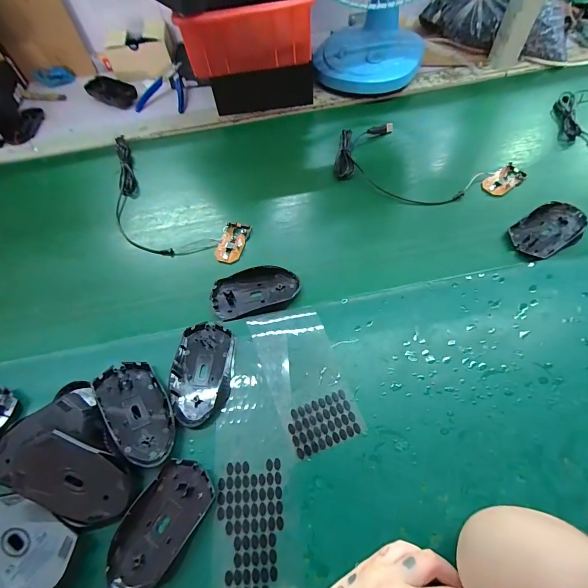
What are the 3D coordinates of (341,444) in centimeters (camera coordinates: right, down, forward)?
(4.9, 15.5, 34.4)

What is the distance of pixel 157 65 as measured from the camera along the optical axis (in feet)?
2.289

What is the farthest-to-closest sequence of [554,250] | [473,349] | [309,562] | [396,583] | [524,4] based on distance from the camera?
[524,4], [554,250], [473,349], [309,562], [396,583]

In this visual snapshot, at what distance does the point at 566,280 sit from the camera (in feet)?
1.372

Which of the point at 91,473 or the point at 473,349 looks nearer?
the point at 91,473

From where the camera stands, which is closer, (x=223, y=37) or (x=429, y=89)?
(x=223, y=37)

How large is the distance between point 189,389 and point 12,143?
61.8 centimetres

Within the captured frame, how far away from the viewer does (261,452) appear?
345 millimetres

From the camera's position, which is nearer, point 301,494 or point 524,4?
point 301,494

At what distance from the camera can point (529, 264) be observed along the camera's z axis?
1.433 ft

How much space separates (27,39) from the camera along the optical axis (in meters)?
0.676

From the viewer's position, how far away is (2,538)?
294 millimetres

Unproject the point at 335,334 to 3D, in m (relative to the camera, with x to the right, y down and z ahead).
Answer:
(0.050, 0.048, 0.398)

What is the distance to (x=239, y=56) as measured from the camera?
20.17 inches

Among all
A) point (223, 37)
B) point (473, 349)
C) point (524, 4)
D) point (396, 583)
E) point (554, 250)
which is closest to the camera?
point (396, 583)

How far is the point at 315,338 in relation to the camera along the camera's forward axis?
39.6 centimetres

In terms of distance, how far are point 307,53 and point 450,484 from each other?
610 millimetres

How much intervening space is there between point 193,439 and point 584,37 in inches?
40.27

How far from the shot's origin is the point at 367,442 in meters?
0.344

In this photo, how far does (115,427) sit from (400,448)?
0.951ft

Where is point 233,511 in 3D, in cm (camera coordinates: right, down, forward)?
(-5.8, 20.8, 32.0)

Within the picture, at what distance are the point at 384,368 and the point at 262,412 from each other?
144 mm

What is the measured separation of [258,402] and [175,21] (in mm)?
525
